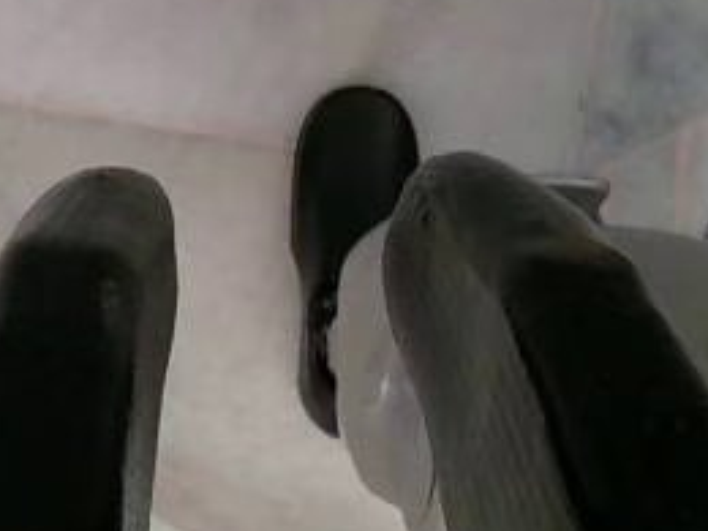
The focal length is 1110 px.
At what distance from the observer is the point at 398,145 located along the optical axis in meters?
0.65

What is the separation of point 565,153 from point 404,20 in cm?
12.4

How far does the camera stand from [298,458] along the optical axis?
2.263 feet

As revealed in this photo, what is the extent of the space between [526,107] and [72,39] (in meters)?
0.28

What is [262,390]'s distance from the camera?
2.238 ft

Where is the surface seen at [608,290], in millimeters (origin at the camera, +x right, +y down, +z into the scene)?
(17, 2, 80)

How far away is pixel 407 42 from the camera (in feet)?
2.15

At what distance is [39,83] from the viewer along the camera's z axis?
64.4 centimetres

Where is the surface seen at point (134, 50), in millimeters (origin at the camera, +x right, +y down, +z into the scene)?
(-132, -128, 644)

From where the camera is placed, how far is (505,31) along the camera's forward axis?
2.157ft

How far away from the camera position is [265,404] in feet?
2.24

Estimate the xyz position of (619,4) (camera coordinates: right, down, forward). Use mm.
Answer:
(155, -154, 660)

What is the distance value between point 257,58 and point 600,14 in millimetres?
204

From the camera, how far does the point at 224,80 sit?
651 millimetres

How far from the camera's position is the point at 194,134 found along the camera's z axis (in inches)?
25.79

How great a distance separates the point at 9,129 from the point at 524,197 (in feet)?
1.97
